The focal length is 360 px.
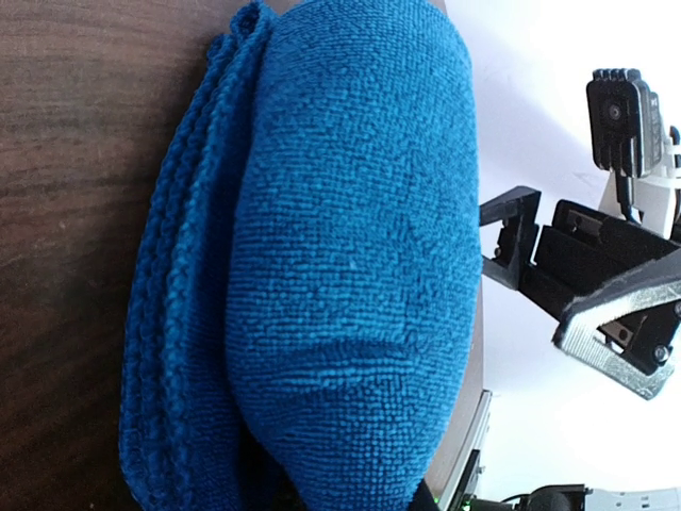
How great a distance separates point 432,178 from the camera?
0.227ft

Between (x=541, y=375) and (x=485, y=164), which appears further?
(x=541, y=375)

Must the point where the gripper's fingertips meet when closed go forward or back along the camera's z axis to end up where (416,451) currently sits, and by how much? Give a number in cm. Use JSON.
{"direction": "back", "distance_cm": 3.3}

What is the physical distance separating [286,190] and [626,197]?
19.0 centimetres

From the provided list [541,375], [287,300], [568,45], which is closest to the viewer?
[287,300]

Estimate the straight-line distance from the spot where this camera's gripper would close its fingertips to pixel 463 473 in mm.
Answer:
367

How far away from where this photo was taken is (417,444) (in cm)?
6.0

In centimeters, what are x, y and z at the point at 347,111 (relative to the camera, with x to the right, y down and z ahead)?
(0.0, -2.9, 6.4)

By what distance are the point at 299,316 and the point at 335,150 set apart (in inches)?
1.20

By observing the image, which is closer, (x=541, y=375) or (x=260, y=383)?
(x=260, y=383)

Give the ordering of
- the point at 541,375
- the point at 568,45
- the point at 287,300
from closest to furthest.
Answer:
the point at 287,300 → the point at 568,45 → the point at 541,375

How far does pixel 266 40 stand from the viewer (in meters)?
0.078

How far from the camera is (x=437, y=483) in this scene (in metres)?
0.281

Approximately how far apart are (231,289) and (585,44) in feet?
1.625

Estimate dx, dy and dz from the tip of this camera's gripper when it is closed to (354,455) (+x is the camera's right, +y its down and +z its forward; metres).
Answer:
(0.000, -0.020, -0.037)

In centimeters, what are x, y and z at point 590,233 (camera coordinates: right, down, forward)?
(14.0, -1.9, 17.6)

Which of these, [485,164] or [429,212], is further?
[485,164]

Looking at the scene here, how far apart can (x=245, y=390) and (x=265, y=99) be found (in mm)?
59

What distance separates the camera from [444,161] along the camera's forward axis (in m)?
0.071

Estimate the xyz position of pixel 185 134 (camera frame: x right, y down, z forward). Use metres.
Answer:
(-0.037, -0.030, 0.072)

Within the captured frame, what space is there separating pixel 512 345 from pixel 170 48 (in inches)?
20.29

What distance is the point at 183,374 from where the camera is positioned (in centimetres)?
6.1

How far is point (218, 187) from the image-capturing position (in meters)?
0.071

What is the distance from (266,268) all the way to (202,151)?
3.2 centimetres

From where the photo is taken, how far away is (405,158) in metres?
0.067

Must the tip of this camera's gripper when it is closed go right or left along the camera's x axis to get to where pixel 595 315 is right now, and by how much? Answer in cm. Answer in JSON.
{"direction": "right", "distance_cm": 8.2}

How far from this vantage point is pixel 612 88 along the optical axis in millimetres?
128
